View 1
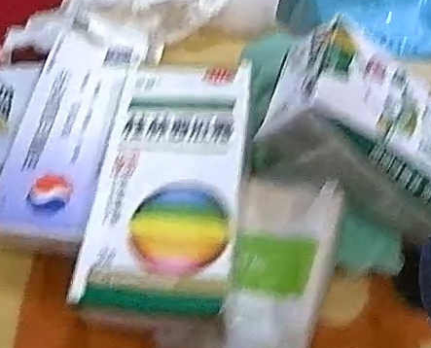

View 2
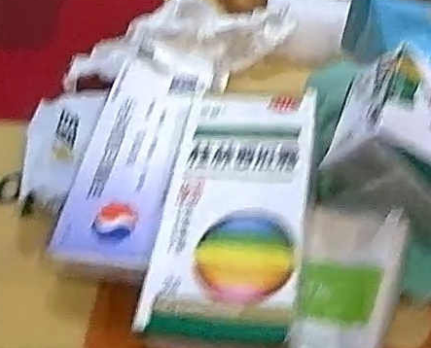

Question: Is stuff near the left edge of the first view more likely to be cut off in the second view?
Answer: no

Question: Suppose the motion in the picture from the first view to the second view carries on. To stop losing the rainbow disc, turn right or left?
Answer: right

